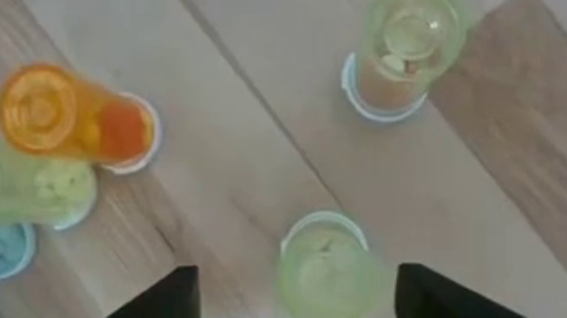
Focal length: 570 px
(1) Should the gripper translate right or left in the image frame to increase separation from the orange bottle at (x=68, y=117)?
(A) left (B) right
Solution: B
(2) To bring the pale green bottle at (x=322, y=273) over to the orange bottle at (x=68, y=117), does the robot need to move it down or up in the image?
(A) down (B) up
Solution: B
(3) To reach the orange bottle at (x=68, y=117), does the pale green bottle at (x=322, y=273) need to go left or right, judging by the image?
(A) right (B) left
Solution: B
